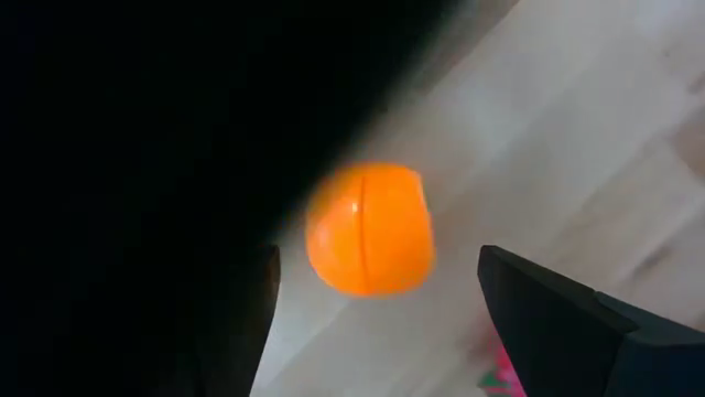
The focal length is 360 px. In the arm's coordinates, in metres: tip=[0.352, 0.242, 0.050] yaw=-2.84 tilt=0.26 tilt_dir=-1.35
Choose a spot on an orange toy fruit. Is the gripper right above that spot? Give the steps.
Orange toy fruit: at (369, 231)
Going straight down, the gripper lands at: (383, 254)
Gap right in the image ~ -0.005 m
Gap up in the image ~ 0.008 m
Image right, in the arm's axes = (cos(yaw), sin(yaw)) = (cos(-2.84), sin(-2.84)) = (-0.955, -0.297)
Image up, in the arm's axes = (-sin(yaw), cos(yaw)) = (0.297, -0.955)
Move = gap right * image right + gap up * image up = -0.005 * (-0.955, -0.297) + 0.008 * (0.297, -0.955) = (0.007, -0.006) m
Goal = tip + move = (0.352, 0.242) + (0.007, -0.006) = (0.359, 0.236) m
Length of the move = sqrt(0.007**2 + (-0.006)**2) = 0.009 m
Lined up (within 0.02 m)? 0.009 < 0.02, so yes
